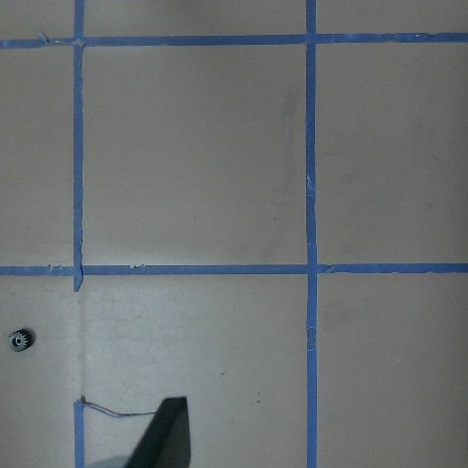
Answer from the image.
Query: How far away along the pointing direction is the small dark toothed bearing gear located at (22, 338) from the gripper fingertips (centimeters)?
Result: To be level with the small dark toothed bearing gear located at (22, 338), the gripper must still advance 31.3 cm.
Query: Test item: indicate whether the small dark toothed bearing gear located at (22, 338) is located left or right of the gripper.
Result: With the gripper as reference, the small dark toothed bearing gear located at (22, 338) sits to the left.
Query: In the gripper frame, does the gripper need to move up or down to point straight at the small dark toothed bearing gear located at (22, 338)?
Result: In the gripper frame, pointing straight at the small dark toothed bearing gear located at (22, 338) requires the gripper to move down.
